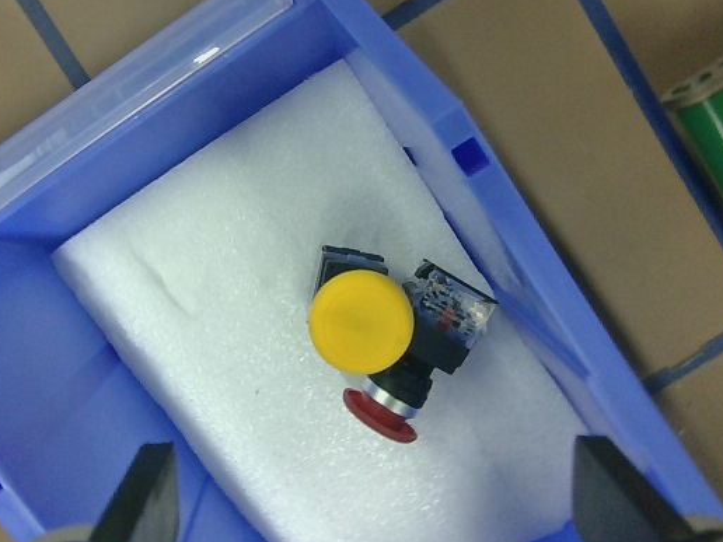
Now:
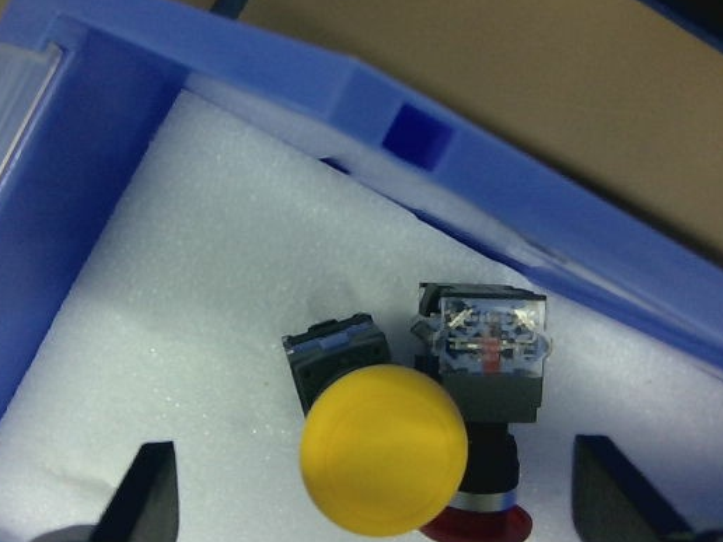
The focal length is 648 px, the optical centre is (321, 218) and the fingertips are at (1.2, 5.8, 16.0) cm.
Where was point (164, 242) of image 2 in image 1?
[279, 147]
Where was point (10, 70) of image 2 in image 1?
out of view
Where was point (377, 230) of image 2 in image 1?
[414, 211]
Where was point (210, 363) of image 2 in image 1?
[267, 237]
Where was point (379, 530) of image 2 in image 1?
[334, 359]
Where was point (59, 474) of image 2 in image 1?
[138, 255]
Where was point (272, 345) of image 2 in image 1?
[311, 246]
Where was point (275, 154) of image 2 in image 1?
[376, 129]
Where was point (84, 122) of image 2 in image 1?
[281, 52]
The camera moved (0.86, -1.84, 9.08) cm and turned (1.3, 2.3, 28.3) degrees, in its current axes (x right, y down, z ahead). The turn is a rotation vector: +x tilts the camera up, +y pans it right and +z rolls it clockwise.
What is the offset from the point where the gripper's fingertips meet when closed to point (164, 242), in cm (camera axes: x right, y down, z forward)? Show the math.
In image 1: (279, 147)
Lens distortion: small
With the camera's turn undone = (279, 147) rotated by (-1.3, -2.3, -28.3) degrees = (229, 196)
Parallax in x = 229 - 164 = 65 px
Pixels from centre = 229 - 321 = -92 px
Depth = (focal length * move right - pixels from centre * move ahead) / parallax = (648 * 0.86 - (-92) * 9.08) / 65 = (557.28 - (-835.36)) / 65 = 1392.64 / 65 = 21.4 cm
Right of the camera = (x - centre x) * depth / focal length = (164 - 321) * 21.4 / 648 = -5.2 cm
Down from the camera = (y - centre y) * depth / focal length = (242 - 218) * 21.4 / 648 = 0.8 cm
From the fingertips = (right, down, depth) - fingertips = (-5.2, 0.8, 21.4) - (1.2, 5.8, 16.0) = (-6.4, -5.0, 5.4) cm
Would closing now pinch that exact spot? no
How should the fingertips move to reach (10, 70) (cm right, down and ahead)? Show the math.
In image 1: out of view, so can't triangulate
Depth ~ 15.8 cm
Right of the camera = (x - centre x) * depth / focal length = (10 - 321) * 15.8 / 648 = -7.6 cm
Down from the camera = (y - centre y) * depth / focal length = (70 - 218) * 15.8 / 648 = -3.6 cm
From the fingertips = (right, down, depth) - fingertips = (-7.6, -3.6, 15.8) - (1.2, 5.8, 16.0) = (-8.8, -9.4, -0.2) cm
Would closing now pinch that exact spot? no
